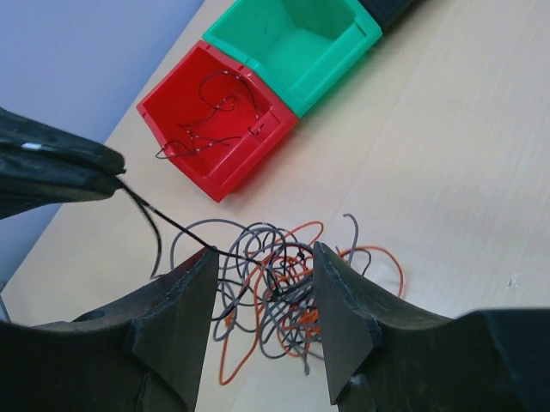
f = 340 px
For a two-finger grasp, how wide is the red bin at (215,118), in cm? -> 11.7
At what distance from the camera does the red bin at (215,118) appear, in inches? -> 18.3
